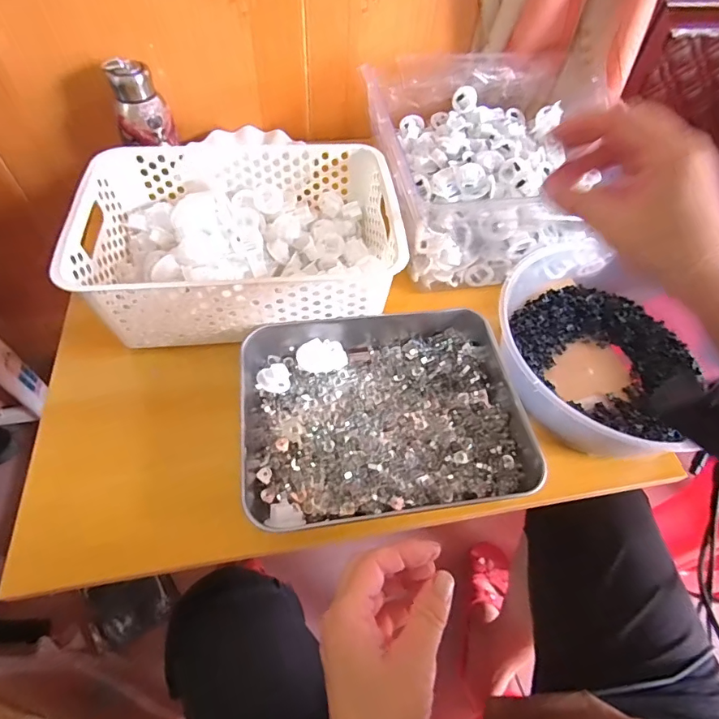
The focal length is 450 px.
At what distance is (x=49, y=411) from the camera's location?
0.435 metres

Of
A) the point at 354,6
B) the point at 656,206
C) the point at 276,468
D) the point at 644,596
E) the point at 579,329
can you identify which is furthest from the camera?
the point at 354,6

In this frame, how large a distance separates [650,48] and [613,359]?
31.88 inches

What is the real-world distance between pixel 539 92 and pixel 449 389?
50.7 centimetres

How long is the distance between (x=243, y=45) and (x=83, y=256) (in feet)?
1.252

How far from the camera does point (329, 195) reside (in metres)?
0.550

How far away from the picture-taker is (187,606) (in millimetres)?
408

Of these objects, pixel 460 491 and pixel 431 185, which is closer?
pixel 460 491

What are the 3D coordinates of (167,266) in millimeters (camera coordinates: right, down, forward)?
(-202, -98, 478)

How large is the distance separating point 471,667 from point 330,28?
0.955m

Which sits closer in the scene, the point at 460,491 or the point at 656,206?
the point at 656,206

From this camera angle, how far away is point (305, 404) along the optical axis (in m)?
0.457

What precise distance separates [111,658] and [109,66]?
33.13 inches

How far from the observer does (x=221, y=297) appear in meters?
0.411

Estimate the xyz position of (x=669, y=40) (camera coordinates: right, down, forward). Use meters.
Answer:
(0.636, -0.653, 0.907)

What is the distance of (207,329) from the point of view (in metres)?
0.453

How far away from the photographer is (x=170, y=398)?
480 mm

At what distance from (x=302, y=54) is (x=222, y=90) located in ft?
0.413

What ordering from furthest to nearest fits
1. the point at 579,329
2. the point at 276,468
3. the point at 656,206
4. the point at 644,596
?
the point at 579,329, the point at 644,596, the point at 276,468, the point at 656,206

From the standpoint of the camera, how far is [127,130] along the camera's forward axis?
59.0 cm

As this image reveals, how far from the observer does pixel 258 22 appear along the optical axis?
0.578 metres

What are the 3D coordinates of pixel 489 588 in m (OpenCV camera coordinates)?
(0.225, 0.395, 0.793)

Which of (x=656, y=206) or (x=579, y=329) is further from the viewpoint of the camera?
(x=579, y=329)
